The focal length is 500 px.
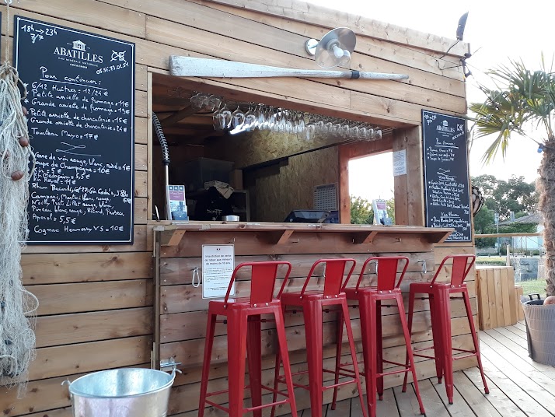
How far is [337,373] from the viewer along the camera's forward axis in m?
3.10

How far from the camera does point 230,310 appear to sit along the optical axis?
2425mm

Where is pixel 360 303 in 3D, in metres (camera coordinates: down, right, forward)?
(0.59, 0.51, 3.11)

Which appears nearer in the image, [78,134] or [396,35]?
[78,134]

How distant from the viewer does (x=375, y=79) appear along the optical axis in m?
3.90

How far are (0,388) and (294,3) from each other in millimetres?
2899

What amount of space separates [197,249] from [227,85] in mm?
1038

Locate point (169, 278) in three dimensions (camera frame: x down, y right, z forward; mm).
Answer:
(376, -580, 2679)

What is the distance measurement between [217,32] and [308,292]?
5.57ft

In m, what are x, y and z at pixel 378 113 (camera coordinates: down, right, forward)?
(-0.74, 0.79, 3.92)

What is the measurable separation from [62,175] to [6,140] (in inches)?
13.4

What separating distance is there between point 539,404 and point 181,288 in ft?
8.02

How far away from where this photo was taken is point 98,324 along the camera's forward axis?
8.39 feet

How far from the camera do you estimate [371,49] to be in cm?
392

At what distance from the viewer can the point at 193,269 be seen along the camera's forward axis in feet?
9.11

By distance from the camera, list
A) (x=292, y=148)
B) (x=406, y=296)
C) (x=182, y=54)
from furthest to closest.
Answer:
(x=292, y=148) → (x=406, y=296) → (x=182, y=54)

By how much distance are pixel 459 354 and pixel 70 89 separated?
3.57m

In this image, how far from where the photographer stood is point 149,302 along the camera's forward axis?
2.73 m

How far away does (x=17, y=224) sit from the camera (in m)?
2.23

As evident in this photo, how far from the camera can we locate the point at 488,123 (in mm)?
4623

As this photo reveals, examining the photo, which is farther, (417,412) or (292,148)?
(292,148)

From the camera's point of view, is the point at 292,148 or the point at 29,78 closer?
the point at 29,78

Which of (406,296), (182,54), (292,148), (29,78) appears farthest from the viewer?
(292,148)
